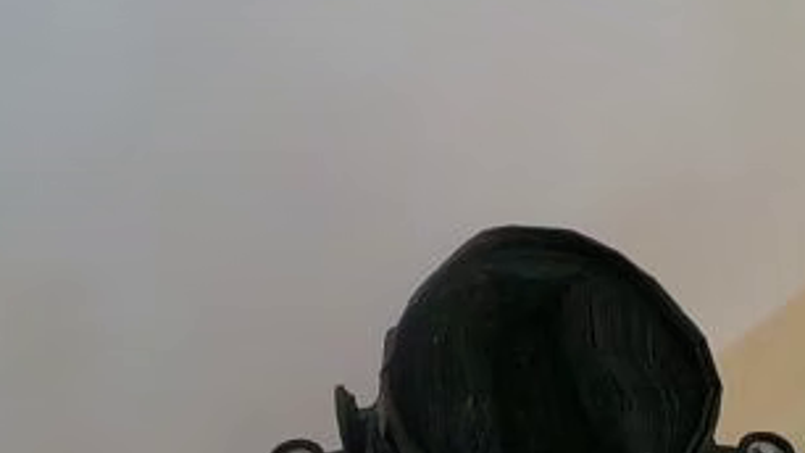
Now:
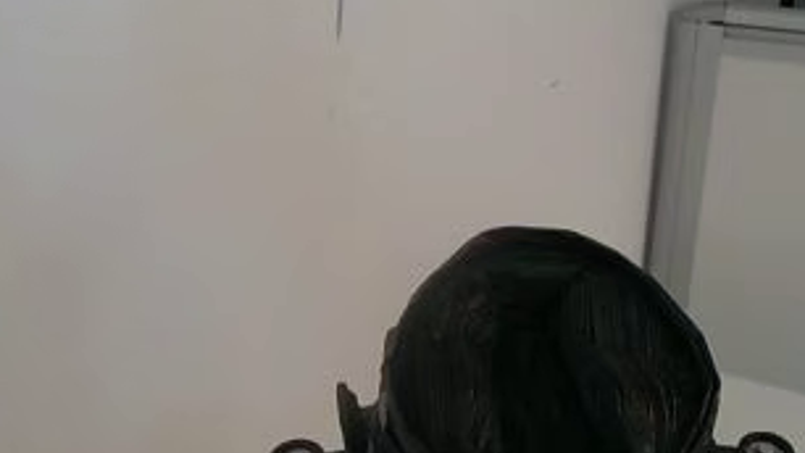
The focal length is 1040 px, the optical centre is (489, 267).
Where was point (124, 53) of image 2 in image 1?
out of view
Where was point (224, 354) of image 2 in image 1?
[725, 120]
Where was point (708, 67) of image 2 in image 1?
out of view
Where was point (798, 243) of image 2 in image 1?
out of view
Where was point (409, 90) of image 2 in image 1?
out of view
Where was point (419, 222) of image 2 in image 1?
out of view
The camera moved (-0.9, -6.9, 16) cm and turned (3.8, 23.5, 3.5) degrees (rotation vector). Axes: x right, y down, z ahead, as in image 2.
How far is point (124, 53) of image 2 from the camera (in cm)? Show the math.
Match in image 1: out of view, so can't triangulate
Estimated depth ~ 27.9 cm
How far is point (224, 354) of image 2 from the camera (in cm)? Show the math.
Match in image 1: (725, 120)
Lens distortion: small
With the camera's turn undone = (725, 120) rotated by (-3.8, -23.5, -3.5) degrees = (285, 191)
Shift in y = 191 - 354 = -163 px
Pixels from centre = 191 - 267 = -76 px
Depth = (focal length * move down - pixels from centre * move ahead) / shift = (1040 * (-6.9) - (-76) * 16) / (-163) = (-7176 - (-1216)) / (-163) = -5960 / (-163) = 36.6 cm
